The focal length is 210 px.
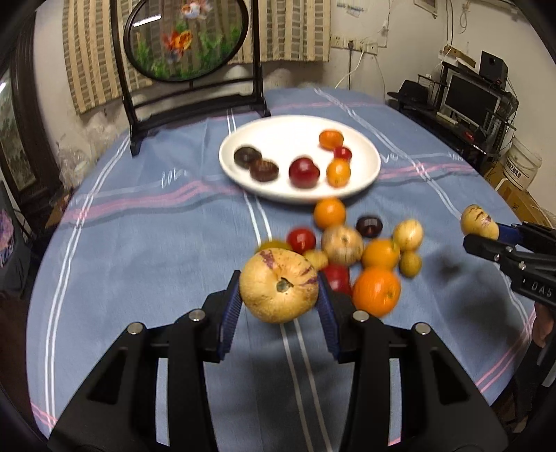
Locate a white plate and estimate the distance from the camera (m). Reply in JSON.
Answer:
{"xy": [306, 125], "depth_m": 0.403}

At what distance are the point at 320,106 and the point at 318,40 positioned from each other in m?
0.663

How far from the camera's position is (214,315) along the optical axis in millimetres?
76

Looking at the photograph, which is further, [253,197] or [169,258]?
[253,197]

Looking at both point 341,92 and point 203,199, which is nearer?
point 203,199

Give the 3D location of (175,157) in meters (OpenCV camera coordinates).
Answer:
(-0.197, -0.121, 0.366)

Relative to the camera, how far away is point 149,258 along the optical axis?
0.220m

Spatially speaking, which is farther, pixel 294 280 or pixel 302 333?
pixel 302 333

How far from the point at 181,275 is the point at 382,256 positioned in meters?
0.204

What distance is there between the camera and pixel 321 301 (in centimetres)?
9.6

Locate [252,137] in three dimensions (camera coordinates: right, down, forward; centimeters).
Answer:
(-4.8, -15.4, 37.6)

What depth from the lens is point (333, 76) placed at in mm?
1041

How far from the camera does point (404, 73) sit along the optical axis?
3.396ft

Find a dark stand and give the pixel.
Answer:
[188,38]

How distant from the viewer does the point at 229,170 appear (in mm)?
278

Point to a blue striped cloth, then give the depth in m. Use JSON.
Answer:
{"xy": [139, 243], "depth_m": 0.232}

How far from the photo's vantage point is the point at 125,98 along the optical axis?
354 millimetres

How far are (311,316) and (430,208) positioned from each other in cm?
24.4

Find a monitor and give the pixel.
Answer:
[469,97]

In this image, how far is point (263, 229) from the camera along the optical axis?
245 millimetres

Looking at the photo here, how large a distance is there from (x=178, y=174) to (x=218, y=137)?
0.155m
